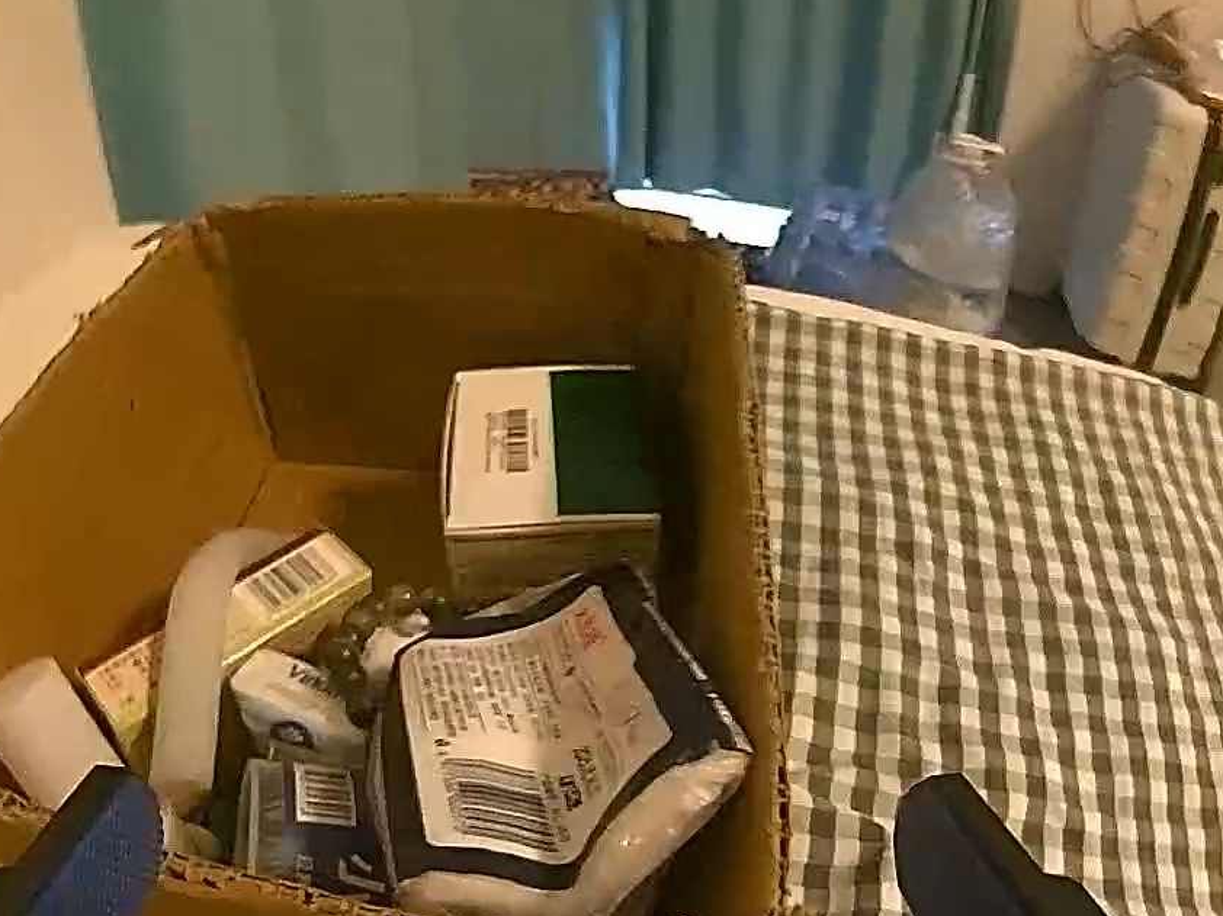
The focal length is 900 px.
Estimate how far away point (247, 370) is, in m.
0.392
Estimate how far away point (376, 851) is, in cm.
20.0
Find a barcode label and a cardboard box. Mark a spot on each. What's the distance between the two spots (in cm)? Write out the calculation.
Barcode label: at (491, 802), depth ≈ 18.8 cm
Cardboard box: at (266, 376), depth ≈ 39.7 cm
Gap in the image plane ≈ 17.0 cm
Depth gap = 39.7 − 18.8 = 20.9 cm
Distance = √(gap in the image plane² + depth gap²) = √(17.0² + 20.9²) = 26.9 cm
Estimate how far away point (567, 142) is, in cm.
178.4
